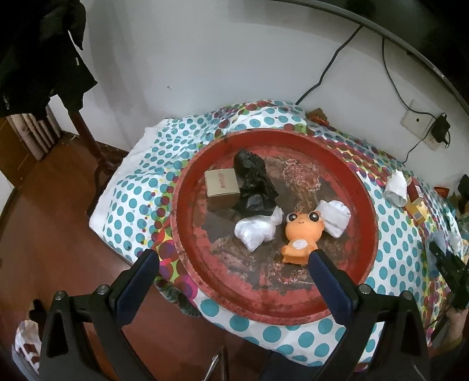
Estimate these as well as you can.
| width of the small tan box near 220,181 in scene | 43 mm |
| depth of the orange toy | 218 mm |
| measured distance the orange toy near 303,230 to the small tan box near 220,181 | 129 mm |
